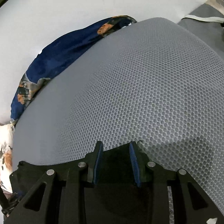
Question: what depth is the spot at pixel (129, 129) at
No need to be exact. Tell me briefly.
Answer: Its depth is about 14 cm.

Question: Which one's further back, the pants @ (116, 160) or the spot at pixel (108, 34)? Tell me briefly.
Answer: The more distant is the spot at pixel (108, 34).

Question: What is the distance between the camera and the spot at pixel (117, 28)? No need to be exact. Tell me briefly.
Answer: The camera is 27 cm from the spot at pixel (117, 28).

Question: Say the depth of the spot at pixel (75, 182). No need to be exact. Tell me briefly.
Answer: Depth: 6 cm.

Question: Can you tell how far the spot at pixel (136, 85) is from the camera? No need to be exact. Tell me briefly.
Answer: Somewhere near 16 cm.

